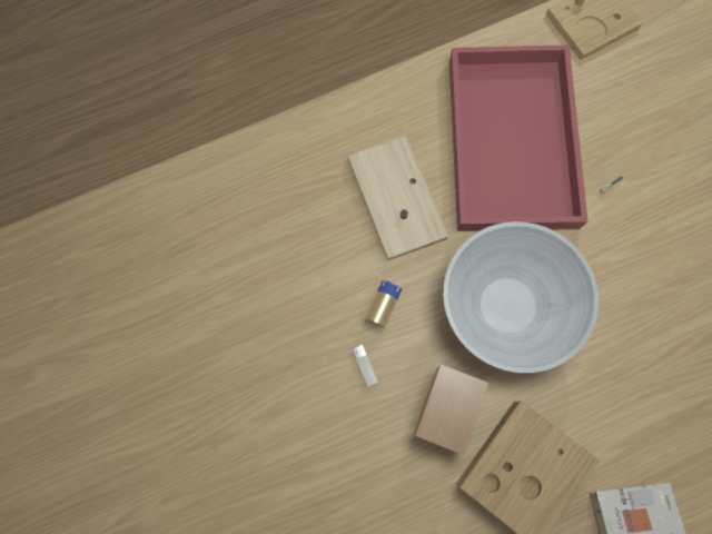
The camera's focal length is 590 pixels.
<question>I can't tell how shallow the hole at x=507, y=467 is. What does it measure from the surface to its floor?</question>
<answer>14 mm</answer>
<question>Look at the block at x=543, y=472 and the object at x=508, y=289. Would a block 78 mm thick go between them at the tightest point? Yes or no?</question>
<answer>no</answer>
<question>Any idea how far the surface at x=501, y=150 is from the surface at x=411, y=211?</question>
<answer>142 mm</answer>
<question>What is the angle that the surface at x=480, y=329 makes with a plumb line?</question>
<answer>39 deg</answer>
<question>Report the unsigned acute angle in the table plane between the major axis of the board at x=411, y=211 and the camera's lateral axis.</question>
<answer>70 deg</answer>
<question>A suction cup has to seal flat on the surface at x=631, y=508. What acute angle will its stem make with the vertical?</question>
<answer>10 deg</answer>
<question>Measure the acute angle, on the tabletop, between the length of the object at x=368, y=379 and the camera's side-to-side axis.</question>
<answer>68 deg</answer>
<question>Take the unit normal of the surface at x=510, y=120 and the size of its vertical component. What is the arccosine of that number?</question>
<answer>0 deg</answer>
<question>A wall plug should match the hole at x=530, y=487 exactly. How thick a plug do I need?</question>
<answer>24 mm</answer>
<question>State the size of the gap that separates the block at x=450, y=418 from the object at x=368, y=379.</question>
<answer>56 mm</answer>
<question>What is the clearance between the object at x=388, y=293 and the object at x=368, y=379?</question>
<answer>27 mm</answer>
